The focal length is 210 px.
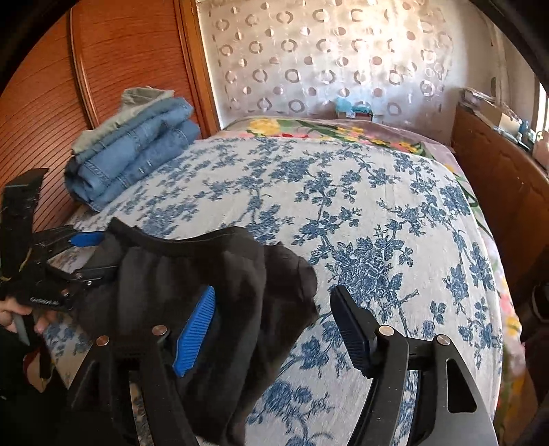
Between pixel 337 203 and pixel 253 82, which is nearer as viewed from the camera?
pixel 337 203

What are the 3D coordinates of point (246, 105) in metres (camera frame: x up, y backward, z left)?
(1.342, -1.925, 0.281)

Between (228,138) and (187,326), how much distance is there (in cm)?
40.0

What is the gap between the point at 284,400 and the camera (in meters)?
0.100

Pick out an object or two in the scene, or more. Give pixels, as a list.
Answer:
- wooden headboard (103, 69)

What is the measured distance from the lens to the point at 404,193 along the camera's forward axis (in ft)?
0.715

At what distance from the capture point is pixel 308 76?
1533mm

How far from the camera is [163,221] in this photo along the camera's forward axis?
233mm

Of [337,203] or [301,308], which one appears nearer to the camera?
[301,308]

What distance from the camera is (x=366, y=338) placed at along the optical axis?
6.8cm

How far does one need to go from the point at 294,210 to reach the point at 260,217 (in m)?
0.036

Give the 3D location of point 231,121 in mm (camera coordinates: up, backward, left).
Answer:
(1252, -2108, 468)

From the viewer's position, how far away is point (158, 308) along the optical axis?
0.136 m

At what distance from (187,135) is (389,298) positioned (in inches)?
16.79

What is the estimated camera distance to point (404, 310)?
129 millimetres

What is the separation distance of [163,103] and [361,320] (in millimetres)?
427

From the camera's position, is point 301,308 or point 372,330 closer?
point 372,330

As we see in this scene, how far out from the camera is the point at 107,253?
0.559ft
